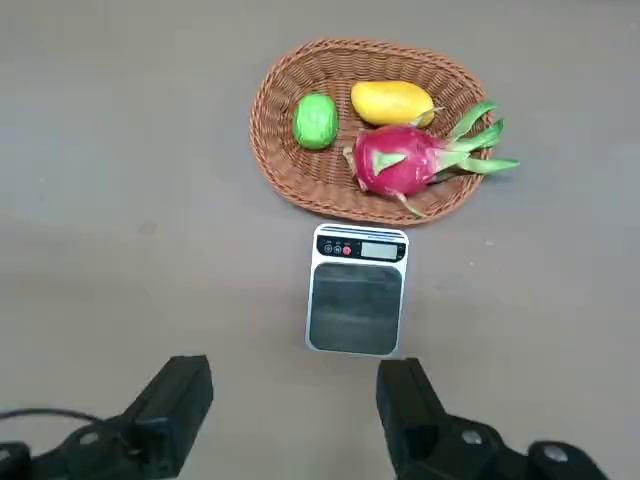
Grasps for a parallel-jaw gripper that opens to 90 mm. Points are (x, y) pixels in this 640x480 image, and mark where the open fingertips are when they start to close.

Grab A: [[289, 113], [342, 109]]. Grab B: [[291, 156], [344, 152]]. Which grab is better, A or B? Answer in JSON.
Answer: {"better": "A", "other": "slips"}

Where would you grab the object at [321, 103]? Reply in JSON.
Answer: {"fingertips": [[286, 132], [345, 114]]}

